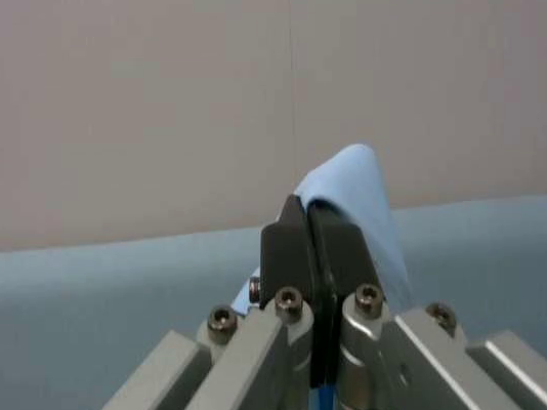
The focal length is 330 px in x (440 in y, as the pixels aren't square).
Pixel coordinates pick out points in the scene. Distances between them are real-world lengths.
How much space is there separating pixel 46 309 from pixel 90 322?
0.078 m

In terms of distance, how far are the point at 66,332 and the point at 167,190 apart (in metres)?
0.283

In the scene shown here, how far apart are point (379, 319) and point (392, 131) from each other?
2.077 ft

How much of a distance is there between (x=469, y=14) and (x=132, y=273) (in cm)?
73.3

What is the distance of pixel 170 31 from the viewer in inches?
25.23

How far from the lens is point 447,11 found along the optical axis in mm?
623

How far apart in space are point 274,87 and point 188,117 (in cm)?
17.6

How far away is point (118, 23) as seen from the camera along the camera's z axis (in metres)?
0.635

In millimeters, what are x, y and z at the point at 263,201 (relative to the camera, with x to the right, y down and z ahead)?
(-21, -5, 716)

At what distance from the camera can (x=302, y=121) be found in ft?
2.229

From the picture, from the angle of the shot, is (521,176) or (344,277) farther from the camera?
(521,176)

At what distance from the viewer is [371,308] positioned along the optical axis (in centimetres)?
9.5

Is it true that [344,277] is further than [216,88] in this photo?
No

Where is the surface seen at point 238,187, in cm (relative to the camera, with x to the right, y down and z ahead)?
(-7.5, -2.8, 70.5)

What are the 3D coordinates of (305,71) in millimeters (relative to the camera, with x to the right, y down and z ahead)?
(63, -195, 654)

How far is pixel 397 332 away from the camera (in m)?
0.080

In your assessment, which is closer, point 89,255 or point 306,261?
point 306,261

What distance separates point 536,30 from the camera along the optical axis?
25.14 inches

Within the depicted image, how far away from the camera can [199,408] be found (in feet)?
0.205

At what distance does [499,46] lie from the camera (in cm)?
64.3

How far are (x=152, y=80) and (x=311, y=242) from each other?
61.7 cm
